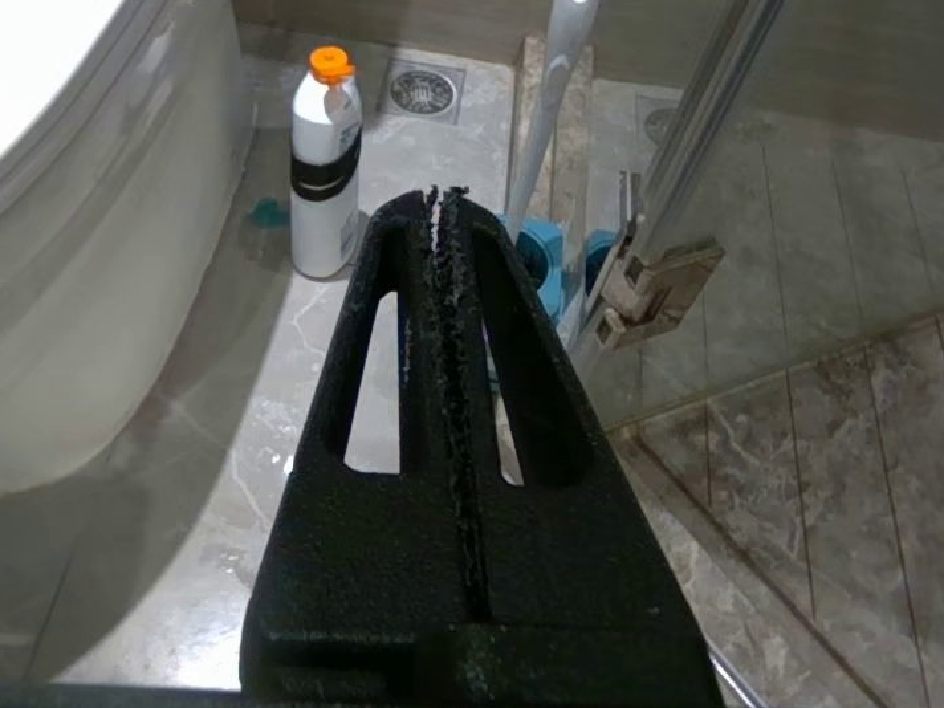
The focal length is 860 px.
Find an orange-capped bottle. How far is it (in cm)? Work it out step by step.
Pixel: (325, 163)
Edge pixels: (289, 163), (359, 162)
Apparent size = √((359 − 289)² + (163 − 162)²) = 70 px
Physical size ≈ 6.4 cm
Distance = focal length × physical size ÷ apparent size = 860 × 6.4 ÷ 70 = 78.6 cm
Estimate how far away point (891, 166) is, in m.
0.507
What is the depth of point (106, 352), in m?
0.672
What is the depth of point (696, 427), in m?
0.758
